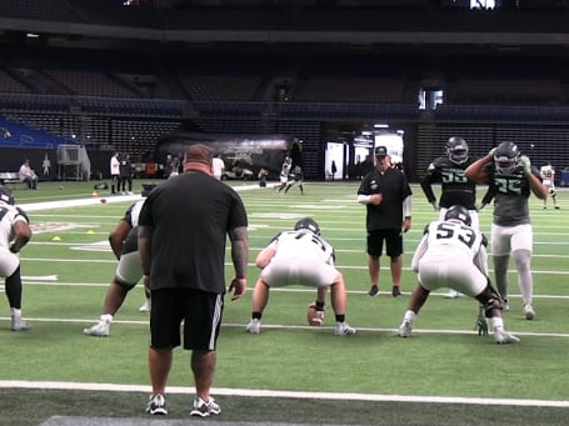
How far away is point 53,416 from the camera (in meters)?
5.67

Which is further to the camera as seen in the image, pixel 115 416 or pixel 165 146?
pixel 165 146

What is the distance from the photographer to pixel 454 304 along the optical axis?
1054cm

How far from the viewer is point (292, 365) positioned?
723cm

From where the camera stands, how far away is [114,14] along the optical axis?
5653 cm

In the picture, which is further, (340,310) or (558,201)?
(558,201)

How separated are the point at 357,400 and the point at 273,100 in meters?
50.0

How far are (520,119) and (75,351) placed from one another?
46.6m

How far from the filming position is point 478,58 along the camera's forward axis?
56.3 m

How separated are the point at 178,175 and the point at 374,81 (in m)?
50.9

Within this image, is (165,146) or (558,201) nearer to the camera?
(558,201)

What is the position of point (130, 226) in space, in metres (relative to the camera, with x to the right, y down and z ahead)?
(-1.37, 0.12, 8.70)

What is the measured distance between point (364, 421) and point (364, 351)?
2.22 metres

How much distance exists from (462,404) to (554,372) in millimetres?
1299

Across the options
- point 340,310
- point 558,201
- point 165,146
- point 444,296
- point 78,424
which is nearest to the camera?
point 78,424

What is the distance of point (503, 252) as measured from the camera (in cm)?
950

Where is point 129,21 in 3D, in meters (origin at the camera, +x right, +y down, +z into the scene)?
(-8.93, -11.04, 55.95)

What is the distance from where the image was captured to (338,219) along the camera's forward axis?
23.3 m

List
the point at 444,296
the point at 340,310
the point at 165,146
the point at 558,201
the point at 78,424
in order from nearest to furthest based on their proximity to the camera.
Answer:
the point at 78,424
the point at 340,310
the point at 444,296
the point at 558,201
the point at 165,146

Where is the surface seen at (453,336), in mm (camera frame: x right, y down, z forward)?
(1491, 1094, 8454)

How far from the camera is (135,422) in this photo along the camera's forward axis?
5521mm

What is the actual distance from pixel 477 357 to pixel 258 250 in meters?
8.58

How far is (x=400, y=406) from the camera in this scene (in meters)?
5.91
